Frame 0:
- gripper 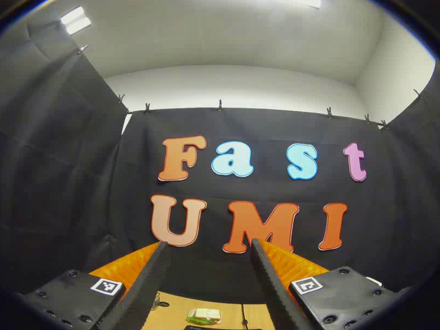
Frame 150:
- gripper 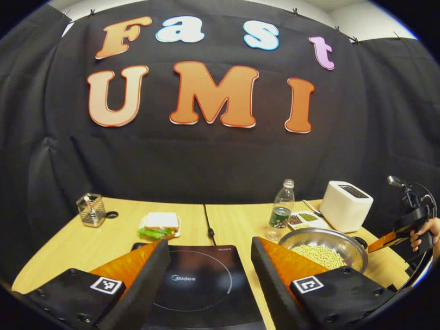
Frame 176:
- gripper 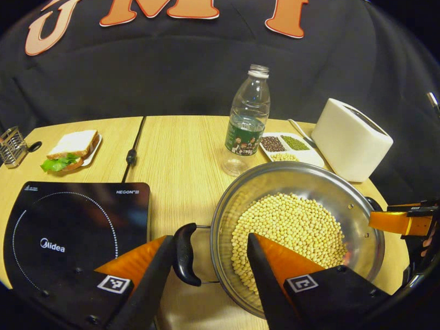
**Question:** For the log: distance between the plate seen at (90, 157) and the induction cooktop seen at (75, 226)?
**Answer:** around 221 mm

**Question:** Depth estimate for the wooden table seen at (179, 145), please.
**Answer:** around 415 mm

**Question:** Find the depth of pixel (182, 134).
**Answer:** around 453 mm

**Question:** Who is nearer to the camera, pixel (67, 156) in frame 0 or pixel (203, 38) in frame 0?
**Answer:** pixel (67, 156) in frame 0

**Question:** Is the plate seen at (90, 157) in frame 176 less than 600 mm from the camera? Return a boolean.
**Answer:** true

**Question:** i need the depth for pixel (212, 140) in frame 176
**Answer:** around 452 mm

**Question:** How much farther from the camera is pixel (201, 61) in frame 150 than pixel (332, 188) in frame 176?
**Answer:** 305 mm

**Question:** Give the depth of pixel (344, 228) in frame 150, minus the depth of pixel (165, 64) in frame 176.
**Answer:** 115 mm

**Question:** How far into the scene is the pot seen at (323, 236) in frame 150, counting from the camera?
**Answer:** around 435 mm

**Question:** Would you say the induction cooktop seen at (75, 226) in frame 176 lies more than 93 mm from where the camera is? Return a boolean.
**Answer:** true

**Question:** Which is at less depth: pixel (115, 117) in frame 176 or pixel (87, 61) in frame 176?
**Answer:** pixel (87, 61) in frame 176

